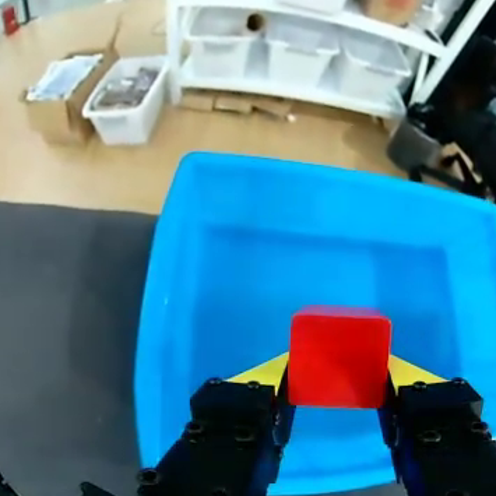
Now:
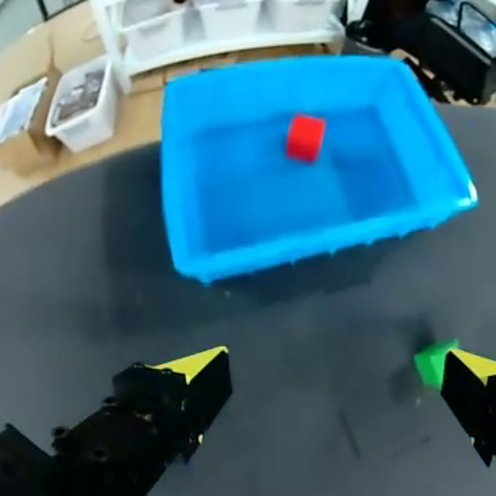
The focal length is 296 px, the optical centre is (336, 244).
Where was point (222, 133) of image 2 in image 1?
[244, 238]
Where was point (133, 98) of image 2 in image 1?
[178, 112]
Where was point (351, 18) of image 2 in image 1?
[415, 99]
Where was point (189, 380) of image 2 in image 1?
on the gripper
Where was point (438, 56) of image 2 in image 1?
[493, 163]
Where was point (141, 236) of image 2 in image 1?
[110, 344]
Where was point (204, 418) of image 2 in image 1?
on the gripper
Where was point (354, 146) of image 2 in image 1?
[407, 301]
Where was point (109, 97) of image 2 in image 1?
[154, 102]
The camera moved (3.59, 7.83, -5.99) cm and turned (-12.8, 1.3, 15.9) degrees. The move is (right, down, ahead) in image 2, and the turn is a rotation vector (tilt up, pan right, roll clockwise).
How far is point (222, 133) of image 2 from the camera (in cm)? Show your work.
Same point in image 1: (244, 238)
Lens distortion: too large to triangulate
Estimated depth ≈ 25.7 cm
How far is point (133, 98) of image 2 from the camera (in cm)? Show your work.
Same point in image 1: (178, 112)
Lens distortion: too large to triangulate
Estimated depth ≈ 101.0 cm
